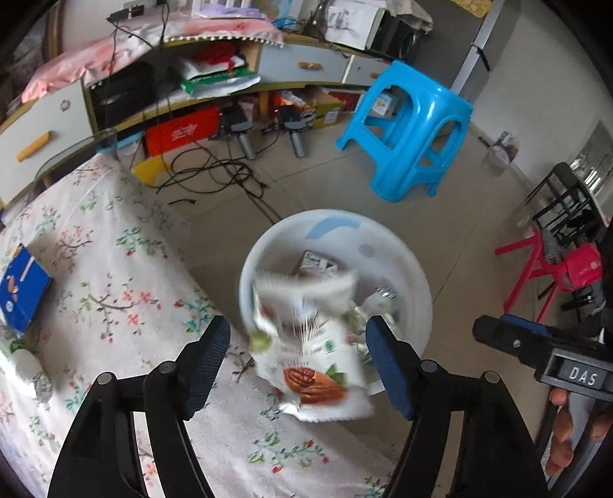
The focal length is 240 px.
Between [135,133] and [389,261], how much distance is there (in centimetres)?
75.5

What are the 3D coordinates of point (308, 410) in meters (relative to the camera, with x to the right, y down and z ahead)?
(0.006, 0.104, 0.136)

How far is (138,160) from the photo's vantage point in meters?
0.592

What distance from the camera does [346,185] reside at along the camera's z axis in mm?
788

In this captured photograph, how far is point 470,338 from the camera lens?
0.573 metres

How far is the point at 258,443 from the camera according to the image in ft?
0.399

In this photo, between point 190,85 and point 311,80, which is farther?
point 311,80

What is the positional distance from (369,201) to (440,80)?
3.633 feet

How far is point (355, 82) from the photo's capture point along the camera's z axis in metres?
0.930

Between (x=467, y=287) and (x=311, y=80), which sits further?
(x=311, y=80)

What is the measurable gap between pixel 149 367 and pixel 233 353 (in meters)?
0.065

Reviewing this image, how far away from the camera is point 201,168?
678 mm

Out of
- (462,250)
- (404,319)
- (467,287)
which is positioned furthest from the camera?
(462,250)

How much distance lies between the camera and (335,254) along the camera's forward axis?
293 mm

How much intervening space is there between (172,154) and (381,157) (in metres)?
0.734

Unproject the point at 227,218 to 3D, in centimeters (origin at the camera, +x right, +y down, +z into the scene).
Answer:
(-19.4, -10.5, 60.4)

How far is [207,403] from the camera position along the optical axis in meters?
0.129

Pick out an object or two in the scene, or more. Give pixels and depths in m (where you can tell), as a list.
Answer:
- glossy blue plastic stool (410, 126): 0.603 m
- blue box (21, 287)
- crinkly white snack bag (312, 345)
- smooth round white plastic bin (414, 276): 0.245 m
